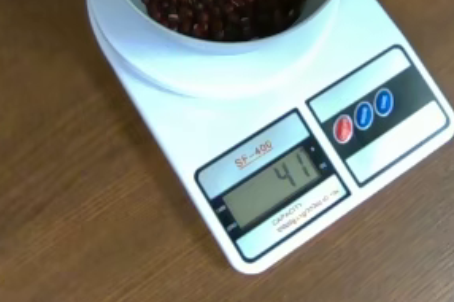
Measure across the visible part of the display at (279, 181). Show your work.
Real size ≈ 5.2 cm
Edge pixels: (231, 214), (312, 160)
Size in pixels = √((312 − 231)² + (214 − 160)²) = 97 px
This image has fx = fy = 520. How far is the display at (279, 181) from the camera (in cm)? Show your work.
Depth = focal length × real size ÷ size in pixels = 520 × 5.2 ÷ 97 = 27.9 cm
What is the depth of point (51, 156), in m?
0.29
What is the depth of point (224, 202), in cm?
27.1
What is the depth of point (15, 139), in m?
0.29
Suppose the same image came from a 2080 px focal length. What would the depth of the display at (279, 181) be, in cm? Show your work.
Depth = focal length × real size ÷ size in pixels = 2080 × 5.2 ÷ 97 = 111.5 cm
